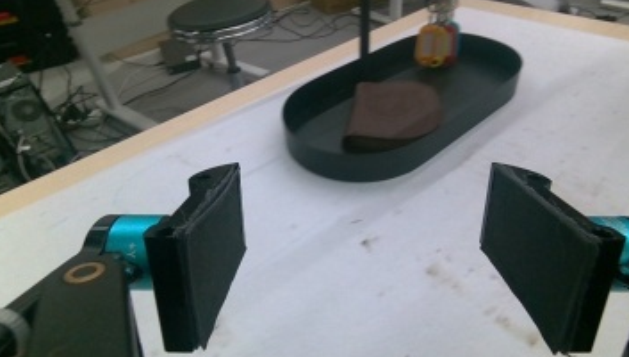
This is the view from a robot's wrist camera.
The black oval tray at (471,116) lies at roughly 36.3 cm from the camera.
Looking through the camera, the brown folded pouch at (396,113) is about 35.8 cm away.
A straight line from the black oval tray at (471,116) to the brown folded pouch at (396,113) would be 7.3 cm long.
Between point (371,86) and point (49,6), the nearer to the camera turns out to be point (371,86).
The vector from point (326,322) to point (567,157) has a length of 25.6 cm.
